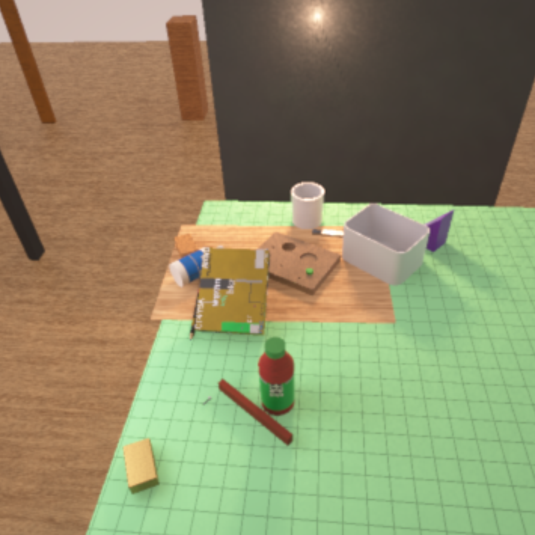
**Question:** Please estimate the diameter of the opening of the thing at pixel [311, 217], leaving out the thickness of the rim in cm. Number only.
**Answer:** 6.5

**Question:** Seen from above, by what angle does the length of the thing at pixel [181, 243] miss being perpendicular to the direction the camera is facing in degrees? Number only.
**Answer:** 68

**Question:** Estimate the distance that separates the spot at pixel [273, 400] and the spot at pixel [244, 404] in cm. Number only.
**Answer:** 5.1

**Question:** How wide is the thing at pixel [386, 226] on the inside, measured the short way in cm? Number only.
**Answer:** 10.7

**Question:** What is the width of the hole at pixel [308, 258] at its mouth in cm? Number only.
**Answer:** 3.7

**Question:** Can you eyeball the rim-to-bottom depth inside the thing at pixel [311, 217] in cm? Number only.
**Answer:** 7.8

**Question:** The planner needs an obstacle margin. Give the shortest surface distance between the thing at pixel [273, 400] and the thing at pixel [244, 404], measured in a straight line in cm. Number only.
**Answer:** 1.0

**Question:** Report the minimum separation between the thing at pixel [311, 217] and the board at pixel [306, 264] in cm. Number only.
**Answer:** 5.7

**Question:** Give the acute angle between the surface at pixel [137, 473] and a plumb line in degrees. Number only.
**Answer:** 89

